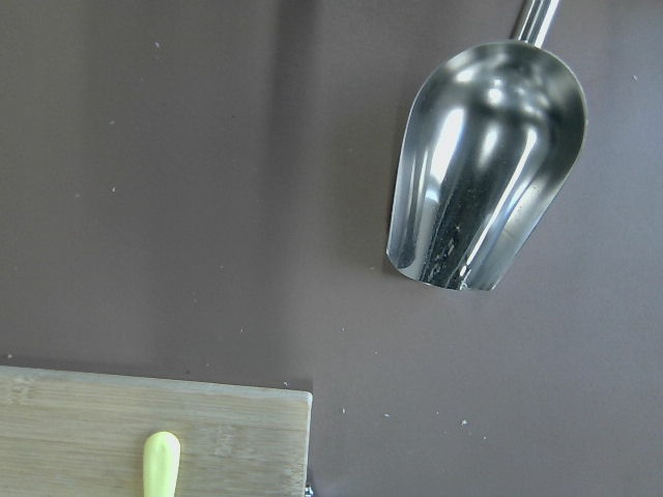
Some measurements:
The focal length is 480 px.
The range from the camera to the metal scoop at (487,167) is 0.280 metres.
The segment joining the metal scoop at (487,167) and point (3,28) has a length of 0.315 metres.
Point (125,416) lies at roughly 0.307 metres from the camera.
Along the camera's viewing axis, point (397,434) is 0.322 metres out.
